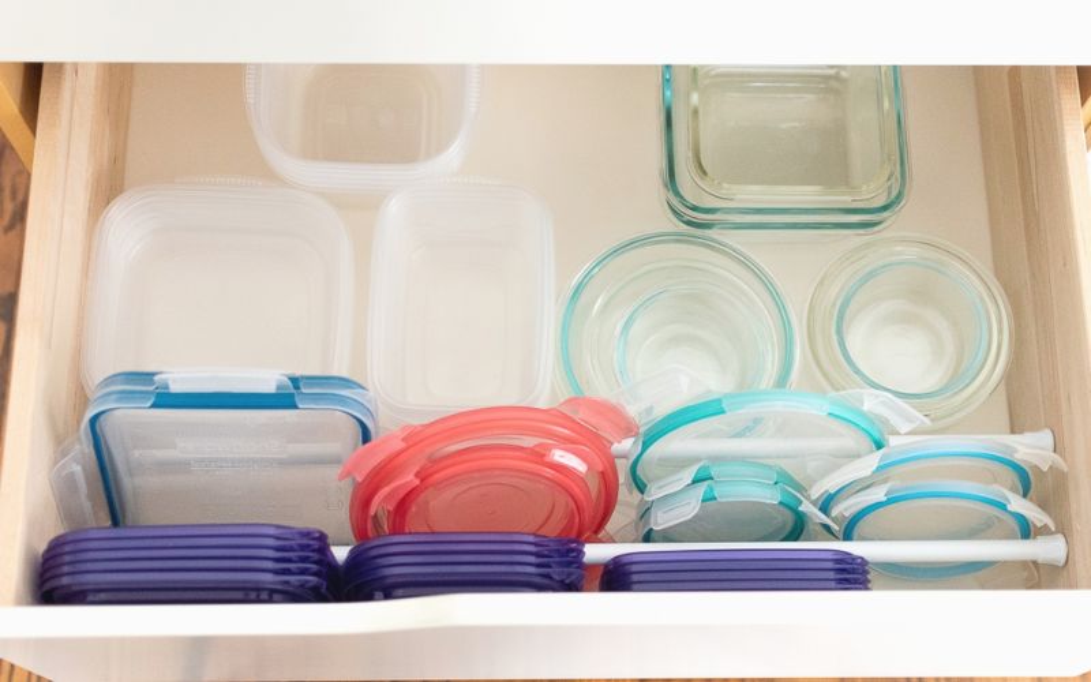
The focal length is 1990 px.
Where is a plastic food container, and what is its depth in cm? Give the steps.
Position in the image: (225, 446)
Opposite edges: (86, 446), (367, 441)
Apparent span = √((367 - 86)² + (446 - 441)²) = 281 px
Physical span ≈ 16.0 cm
Depth = focal length × physical span / apparent span = 1990 × 16.0 / 281 = 113.3 cm
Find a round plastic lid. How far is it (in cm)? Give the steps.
Position in the image: (938, 467)
Opposite edges: (813, 486), (1056, 456)
Apparent span = √((1056 - 813)² + (486 - 456)²) = 245 px
Physical span ≈ 14.0 cm
Depth = focal length × physical span / apparent span = 1990 × 14.0 / 245 = 113.7 cm
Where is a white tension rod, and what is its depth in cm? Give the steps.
Position in the image: (868, 550)
Opposite edges: (333, 550), (1064, 550)
Apparent span = 1064 - 333 = 731 px
Physical span ≈ 41.1 cm
Depth = focal length × physical span / apparent span = 1990 × 41.1 / 731 = 111.9 cm
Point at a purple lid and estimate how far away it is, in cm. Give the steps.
Position in the image: (184, 555)
Opposite edges: (42, 558), (332, 555)
Apparent span = √((332 - 42)² + (558 - 555)²) = 290 px
Physical span ≈ 15.2 cm
Depth = focal length × physical span / apparent span = 1990 × 15.2 / 290 = 104.3 cm
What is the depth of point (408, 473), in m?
1.091
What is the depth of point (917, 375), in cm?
122.5
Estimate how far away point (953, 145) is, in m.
1.276
